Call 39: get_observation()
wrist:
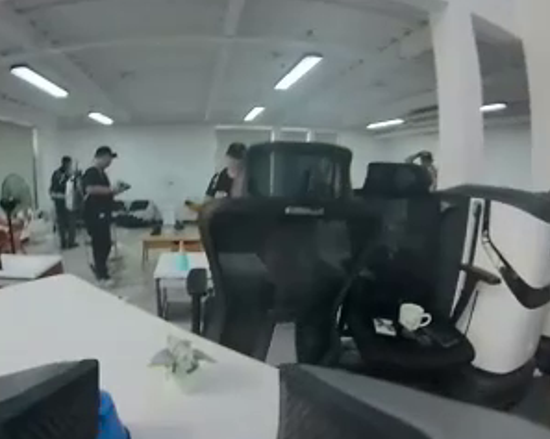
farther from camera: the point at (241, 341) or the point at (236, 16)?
The point at (236, 16) is more distant.

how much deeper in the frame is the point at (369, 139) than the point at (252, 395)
Around 510 centimeters, I think.

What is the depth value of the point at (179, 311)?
Depth: 179 centimeters.

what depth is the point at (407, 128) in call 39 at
About 527 centimeters.

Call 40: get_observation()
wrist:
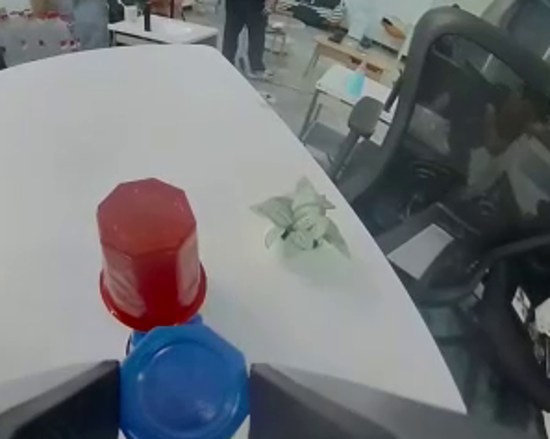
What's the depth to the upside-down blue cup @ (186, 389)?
I'd estimate 9 centimeters.

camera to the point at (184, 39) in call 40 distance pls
141 centimeters from the camera.

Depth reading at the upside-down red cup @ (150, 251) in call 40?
I'd say 11 centimeters.

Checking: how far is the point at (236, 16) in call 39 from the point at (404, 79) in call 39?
It's about 292 centimeters.

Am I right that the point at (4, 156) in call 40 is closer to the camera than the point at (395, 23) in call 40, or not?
Yep.

